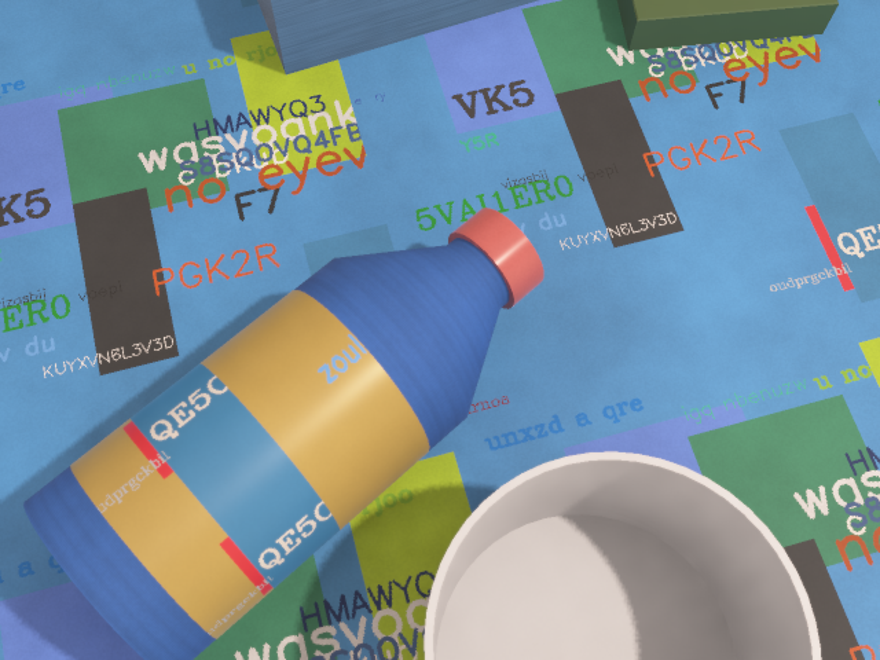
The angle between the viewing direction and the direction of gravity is 23°.
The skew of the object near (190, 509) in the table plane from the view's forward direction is 46°.
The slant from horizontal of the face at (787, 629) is 90°.
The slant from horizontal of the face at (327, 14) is 90°.
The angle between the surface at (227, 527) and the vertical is 57°.
